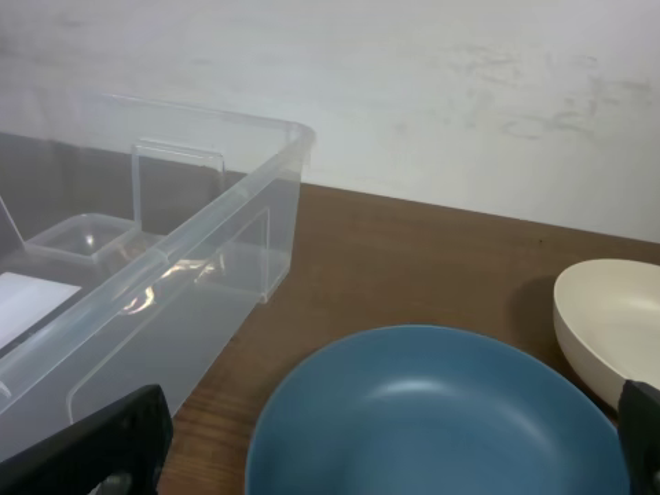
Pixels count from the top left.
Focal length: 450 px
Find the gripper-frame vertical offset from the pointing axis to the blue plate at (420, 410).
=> Down by 162 millimeters.
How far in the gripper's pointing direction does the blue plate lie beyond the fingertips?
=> 163 millimeters.
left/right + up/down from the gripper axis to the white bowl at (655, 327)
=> Right by 255 millimeters / down by 174 millimeters.
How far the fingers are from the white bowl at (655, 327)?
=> 417 millimeters.
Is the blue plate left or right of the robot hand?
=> Right.
